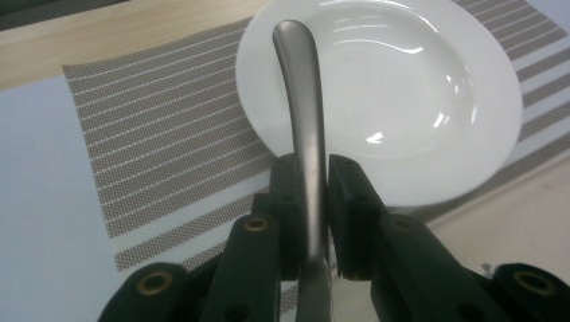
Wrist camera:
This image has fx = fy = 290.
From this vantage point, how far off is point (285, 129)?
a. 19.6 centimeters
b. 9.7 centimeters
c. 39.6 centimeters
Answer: a.
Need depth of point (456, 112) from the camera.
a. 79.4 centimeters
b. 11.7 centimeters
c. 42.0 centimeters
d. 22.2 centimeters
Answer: d.
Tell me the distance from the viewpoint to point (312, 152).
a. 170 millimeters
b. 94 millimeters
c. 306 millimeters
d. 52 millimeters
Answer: b.
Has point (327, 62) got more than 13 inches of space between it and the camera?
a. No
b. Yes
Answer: a.
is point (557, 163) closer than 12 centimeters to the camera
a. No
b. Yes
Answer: a.
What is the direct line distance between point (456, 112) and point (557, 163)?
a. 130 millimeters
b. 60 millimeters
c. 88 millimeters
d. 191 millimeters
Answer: c.
